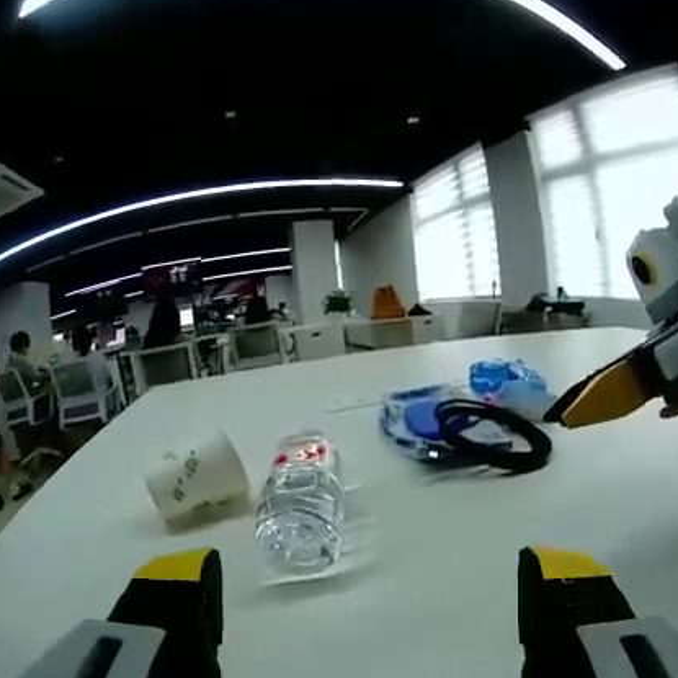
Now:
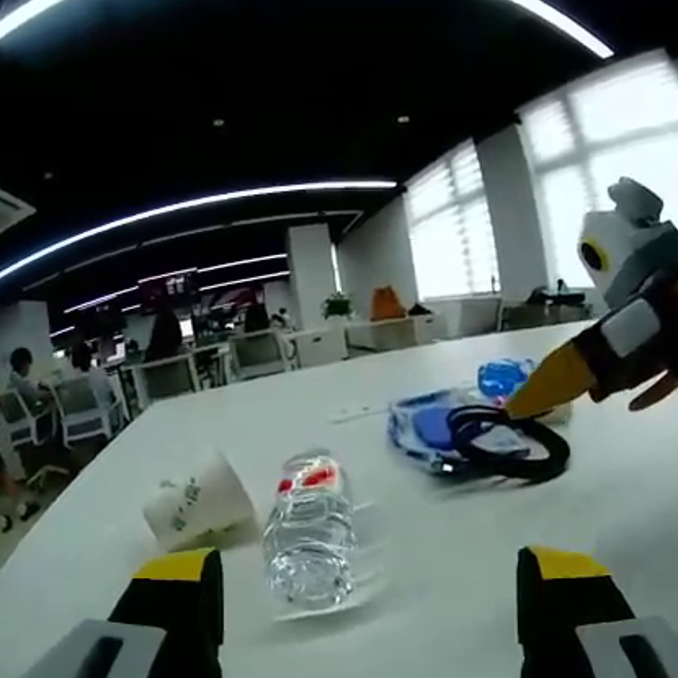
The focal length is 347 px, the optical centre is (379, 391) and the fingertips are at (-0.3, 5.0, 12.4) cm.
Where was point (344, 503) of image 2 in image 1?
[335, 481]
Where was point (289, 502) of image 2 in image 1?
[283, 474]
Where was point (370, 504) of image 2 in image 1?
[359, 485]
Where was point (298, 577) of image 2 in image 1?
[287, 541]
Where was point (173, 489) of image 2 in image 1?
[175, 461]
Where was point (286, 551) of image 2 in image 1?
[278, 513]
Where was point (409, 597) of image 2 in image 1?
[392, 567]
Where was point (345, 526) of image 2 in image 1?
[335, 500]
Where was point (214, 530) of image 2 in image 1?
[210, 502]
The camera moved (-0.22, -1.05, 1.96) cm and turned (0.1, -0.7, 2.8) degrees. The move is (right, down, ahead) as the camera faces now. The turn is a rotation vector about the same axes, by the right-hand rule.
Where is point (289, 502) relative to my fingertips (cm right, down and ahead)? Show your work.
Same point in image 1: (283, 474)
Lens distortion: too large to triangulate
Depth ≈ 21.2 cm
Right of the camera ≈ -5.8 cm
Down from the camera ≈ 7.2 cm
From the fingertips = (right, down, depth) - fingertips = (-5.8, 7.2, 21.2) - (-0.3, 5.0, 12.4) = (-5.5, 2.2, 8.8) cm
Between the fingers? no
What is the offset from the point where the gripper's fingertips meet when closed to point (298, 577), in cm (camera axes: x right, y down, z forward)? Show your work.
Same point in image 1: (287, 541)
Lens distortion: too large to triangulate
Depth ≈ 17.3 cm
Right of the camera ≈ -4.6 cm
Down from the camera ≈ 10.5 cm
From the fingertips = (right, down, depth) - fingertips = (-4.6, 10.5, 17.3) - (-0.3, 5.0, 12.4) = (-4.3, 5.5, 4.9) cm
Between the fingers? no
